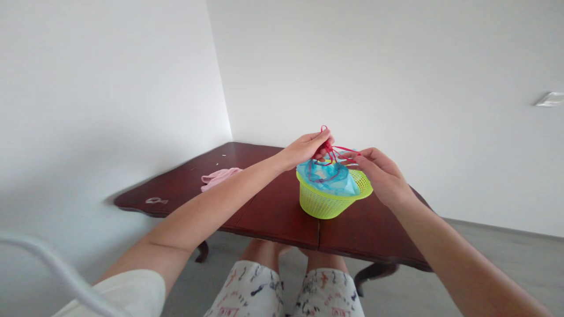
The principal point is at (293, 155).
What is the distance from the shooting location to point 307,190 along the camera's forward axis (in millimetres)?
441

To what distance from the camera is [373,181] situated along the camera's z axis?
0.238 m

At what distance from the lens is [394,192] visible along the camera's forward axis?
8.73 inches

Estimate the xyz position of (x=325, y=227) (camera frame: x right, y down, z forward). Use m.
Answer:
(0.116, 0.348, 0.500)

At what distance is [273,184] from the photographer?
2.299 ft

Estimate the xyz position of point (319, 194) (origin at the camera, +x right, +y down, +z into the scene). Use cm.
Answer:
(7.7, 15.2, 40.9)

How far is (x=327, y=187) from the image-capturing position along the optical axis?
0.351 metres

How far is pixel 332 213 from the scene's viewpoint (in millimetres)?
480

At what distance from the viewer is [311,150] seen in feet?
0.914

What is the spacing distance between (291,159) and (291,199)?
0.436 meters

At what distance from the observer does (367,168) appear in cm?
24.8

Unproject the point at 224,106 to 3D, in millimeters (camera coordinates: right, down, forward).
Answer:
(-544, -517, 1077)

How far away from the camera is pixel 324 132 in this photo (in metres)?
0.289
